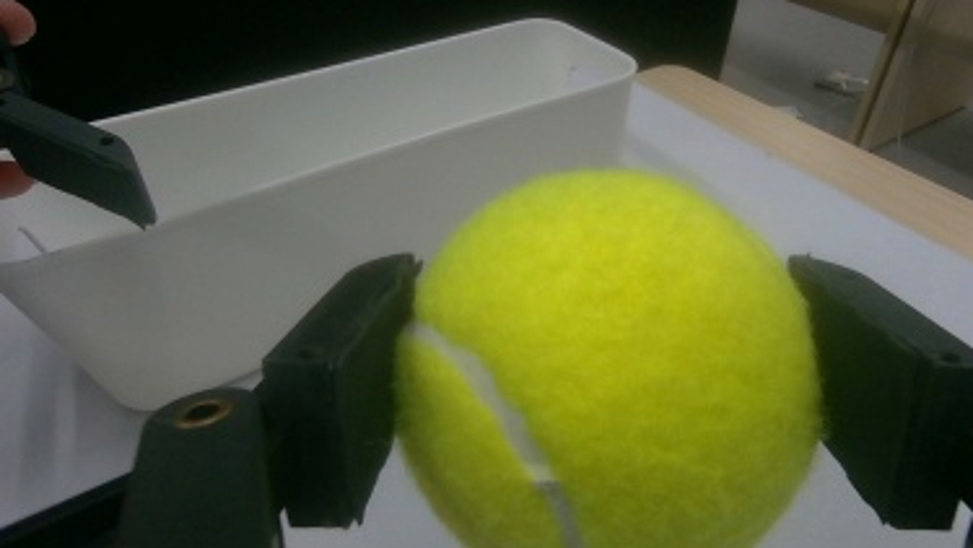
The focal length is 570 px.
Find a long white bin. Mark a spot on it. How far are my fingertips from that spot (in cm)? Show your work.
Where the fingertips would meet: pixel (593, 284), depth ~ 11.2 cm
Long white bin: pixel (338, 188), depth ~ 22.6 cm
Forward = object depth - fingertip depth = 22.6 - 11.2 = 11.4 cm
Right of the fingertips ~ -9.3 cm
Down from the fingertips ~ -3.2 cm
Straight-line distance = sqrt(forward**2 + right**2 + down**2) = sqrt(11.4**2 + (-9.3)**2 + (-3.2)**2) = 15.1 cm
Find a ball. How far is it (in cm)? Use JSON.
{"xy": [611, 370], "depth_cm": 6.1}
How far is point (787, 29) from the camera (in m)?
2.442
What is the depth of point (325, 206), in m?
0.227
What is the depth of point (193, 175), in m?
0.274
